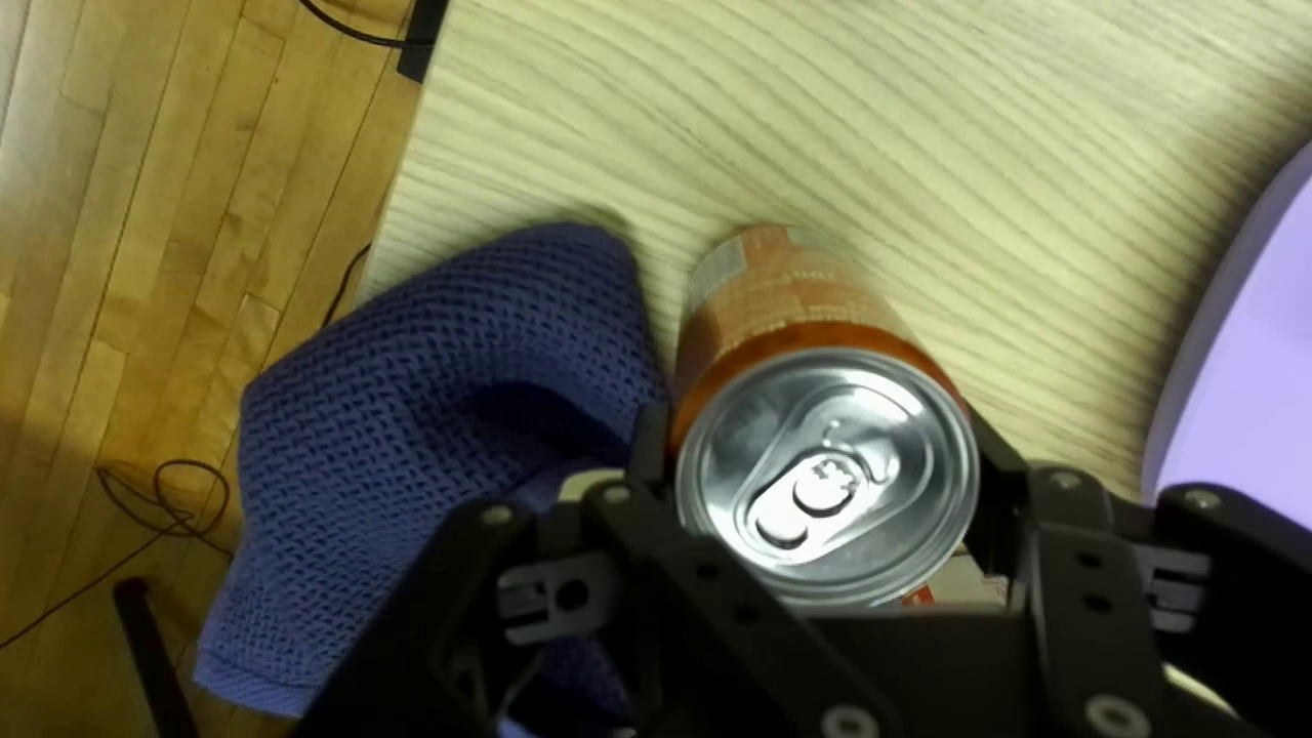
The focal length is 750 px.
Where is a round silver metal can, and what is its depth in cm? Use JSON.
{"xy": [826, 475], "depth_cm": 13.0}
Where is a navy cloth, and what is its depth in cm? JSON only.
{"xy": [407, 416], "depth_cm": 20.5}
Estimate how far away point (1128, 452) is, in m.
0.241
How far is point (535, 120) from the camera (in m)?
0.217
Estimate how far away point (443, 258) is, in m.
0.234
